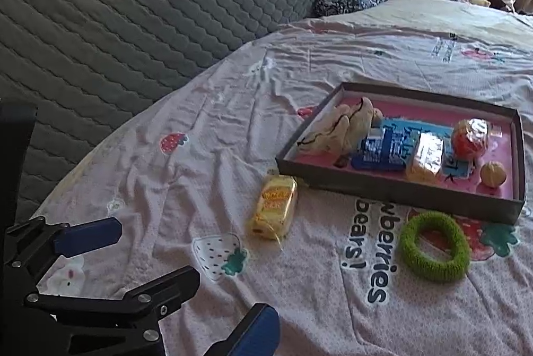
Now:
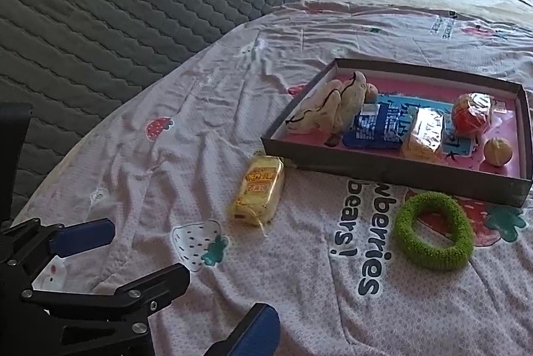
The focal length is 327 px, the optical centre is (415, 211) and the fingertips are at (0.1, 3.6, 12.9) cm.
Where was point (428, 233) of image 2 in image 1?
[429, 249]
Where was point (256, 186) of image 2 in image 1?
[273, 203]
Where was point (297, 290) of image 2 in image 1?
[313, 298]
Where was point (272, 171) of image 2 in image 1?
[287, 190]
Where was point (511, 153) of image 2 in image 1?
[505, 176]
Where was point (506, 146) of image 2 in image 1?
[500, 169]
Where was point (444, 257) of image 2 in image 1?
[444, 270]
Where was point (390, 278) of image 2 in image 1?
[395, 288]
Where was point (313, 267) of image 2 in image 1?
[326, 278]
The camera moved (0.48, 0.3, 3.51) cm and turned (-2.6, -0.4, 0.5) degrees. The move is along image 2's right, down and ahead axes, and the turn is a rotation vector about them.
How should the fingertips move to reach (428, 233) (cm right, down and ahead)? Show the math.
Same point in image 1: (429, 249)
Lens distortion: small
Without the rotation = (429, 249) rotated by (2.6, 0.4, -0.5) degrees = (431, 234)
Shift in x = 431 - 428 = 3 px, too small to triangulate
Estimated depth ~ 29.5 cm
Right of the camera = (x - centre x) * depth / focal length = (428 - 415) * 29.5 / 327 = 1.2 cm
Down from the camera = (y - centre y) * depth / focal length = (233 - 211) * 29.5 / 327 = 2.0 cm
From the fingertips = (right, down, depth) - fingertips = (1.2, 2.0, 29.5) - (0.1, 3.6, 12.9) = (1.1, -1.6, 16.6) cm
Between the fingers? no
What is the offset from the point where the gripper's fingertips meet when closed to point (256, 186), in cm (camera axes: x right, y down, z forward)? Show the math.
Same point in image 1: (273, 203)
Lens distortion: too large to triangulate
Estimated depth ~ 29.5 cm
Right of the camera ~ -15.7 cm
Down from the camera ~ -2.5 cm
From the fingertips = (right, down, depth) - fingertips = (-15.7, -2.5, 29.5) - (0.1, 3.6, 12.9) = (-15.8, -6.1, 16.6) cm
Between the fingers? no
